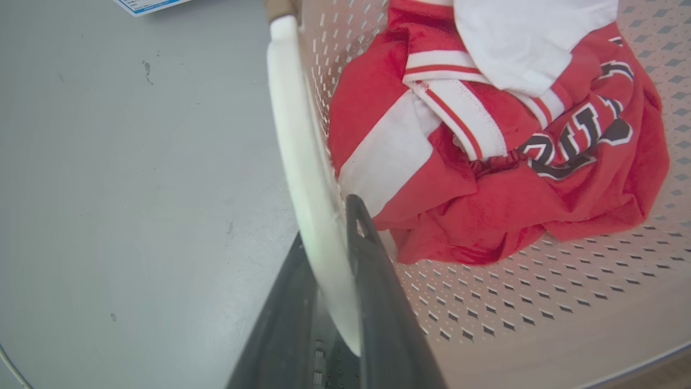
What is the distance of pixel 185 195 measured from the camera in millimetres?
287

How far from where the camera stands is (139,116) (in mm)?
279

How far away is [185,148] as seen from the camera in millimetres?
286
